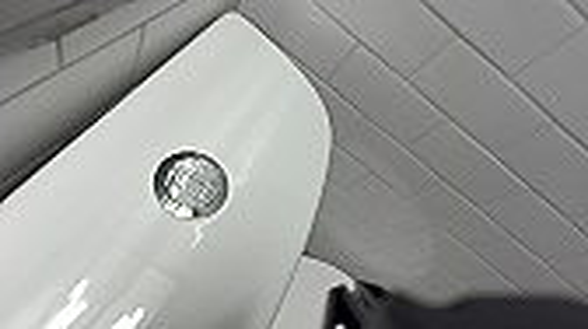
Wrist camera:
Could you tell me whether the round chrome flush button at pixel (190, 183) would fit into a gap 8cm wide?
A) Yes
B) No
A

